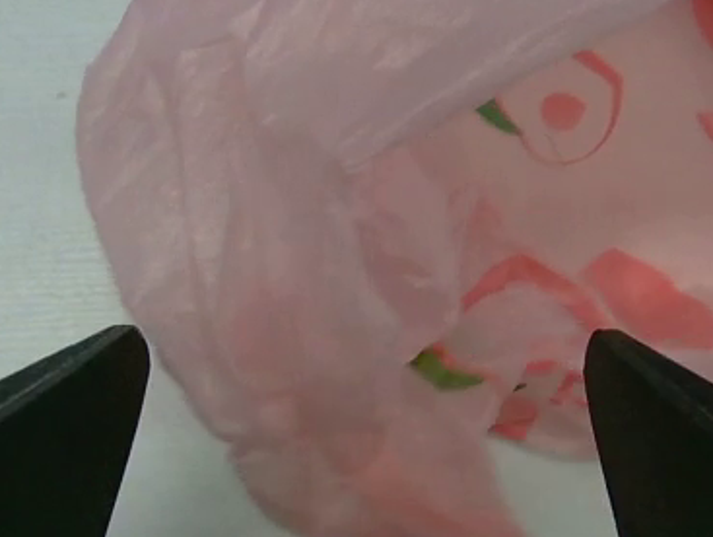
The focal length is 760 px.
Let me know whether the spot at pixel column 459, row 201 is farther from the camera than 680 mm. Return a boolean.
false
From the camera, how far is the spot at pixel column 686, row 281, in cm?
It's about 32.2 cm away.
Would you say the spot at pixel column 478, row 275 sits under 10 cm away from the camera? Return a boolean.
false
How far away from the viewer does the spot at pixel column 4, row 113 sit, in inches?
11.4 in.
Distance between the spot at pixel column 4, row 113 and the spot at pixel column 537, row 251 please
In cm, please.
roughly 21.6 cm
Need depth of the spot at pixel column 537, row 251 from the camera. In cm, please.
Roughly 31.4 cm.
